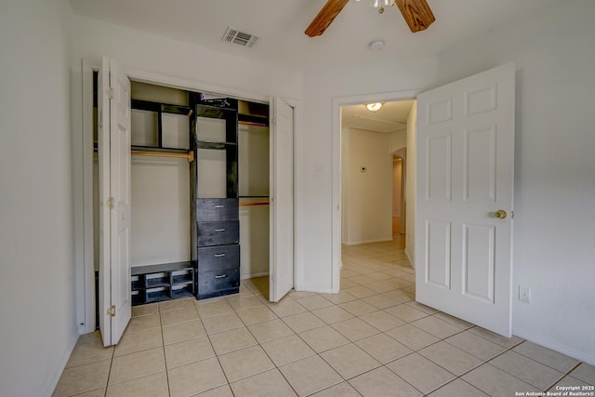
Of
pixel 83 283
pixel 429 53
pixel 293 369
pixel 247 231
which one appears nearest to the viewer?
pixel 293 369

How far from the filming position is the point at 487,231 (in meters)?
2.27

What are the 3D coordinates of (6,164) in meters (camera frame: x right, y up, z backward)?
(-1.23, 0.15, -1.16)

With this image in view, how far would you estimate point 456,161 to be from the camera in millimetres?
2475

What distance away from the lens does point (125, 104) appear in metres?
2.34

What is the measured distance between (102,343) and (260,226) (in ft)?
6.71

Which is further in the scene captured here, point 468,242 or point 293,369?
point 468,242

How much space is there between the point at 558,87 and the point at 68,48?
366 centimetres

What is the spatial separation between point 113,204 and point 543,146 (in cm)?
326

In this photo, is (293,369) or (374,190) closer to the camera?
(293,369)

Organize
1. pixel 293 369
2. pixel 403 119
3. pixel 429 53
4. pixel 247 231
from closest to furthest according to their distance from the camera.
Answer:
pixel 293 369 → pixel 429 53 → pixel 247 231 → pixel 403 119

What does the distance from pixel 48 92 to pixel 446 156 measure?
305 cm

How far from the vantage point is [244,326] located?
2.37m

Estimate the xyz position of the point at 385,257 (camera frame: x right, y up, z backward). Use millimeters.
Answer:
(1587, -1058, -4941)

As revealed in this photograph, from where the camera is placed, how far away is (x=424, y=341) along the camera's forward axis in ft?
7.00

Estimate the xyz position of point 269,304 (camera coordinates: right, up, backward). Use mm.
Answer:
(-295, -1103, -2848)

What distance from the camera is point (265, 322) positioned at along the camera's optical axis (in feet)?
8.06

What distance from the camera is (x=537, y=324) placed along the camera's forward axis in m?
2.11

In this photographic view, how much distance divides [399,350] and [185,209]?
8.63 ft

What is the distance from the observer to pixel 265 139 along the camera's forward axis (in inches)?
147

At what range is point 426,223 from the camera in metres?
2.75

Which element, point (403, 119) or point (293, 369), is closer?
point (293, 369)

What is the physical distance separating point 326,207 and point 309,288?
973mm
